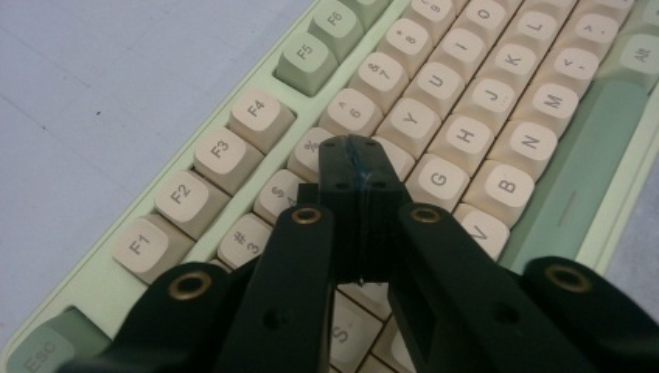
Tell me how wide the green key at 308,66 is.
Probably around 18mm.
